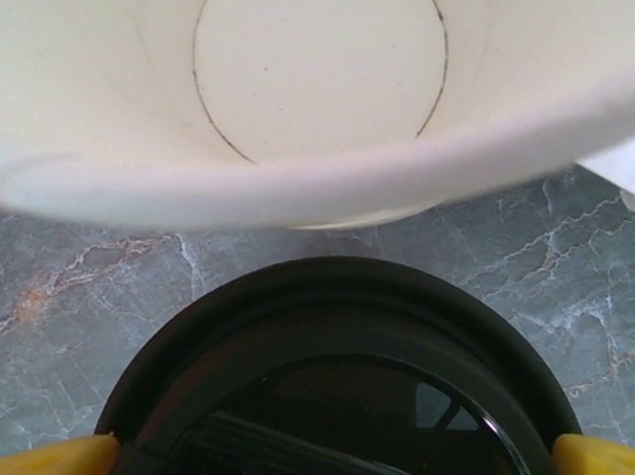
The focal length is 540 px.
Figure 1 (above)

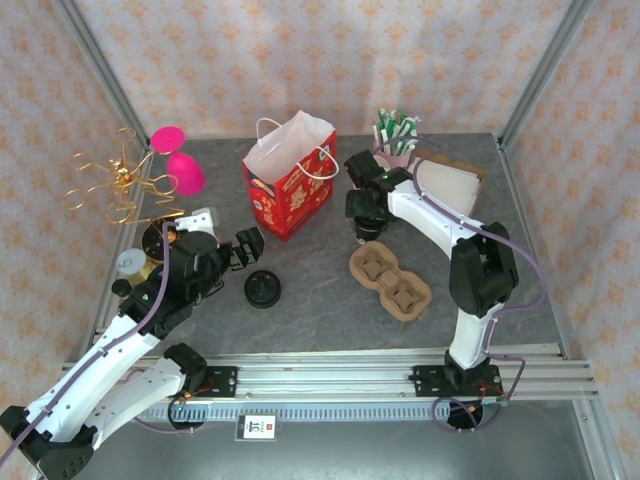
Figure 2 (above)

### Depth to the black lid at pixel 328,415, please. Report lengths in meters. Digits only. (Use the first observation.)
0.083

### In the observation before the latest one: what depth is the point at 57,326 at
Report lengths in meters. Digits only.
0.205

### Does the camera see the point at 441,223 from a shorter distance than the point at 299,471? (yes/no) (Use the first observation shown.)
No

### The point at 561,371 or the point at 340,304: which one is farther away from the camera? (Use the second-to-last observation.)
point at 561,371

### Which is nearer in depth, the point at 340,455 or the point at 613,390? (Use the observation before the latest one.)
point at 340,455

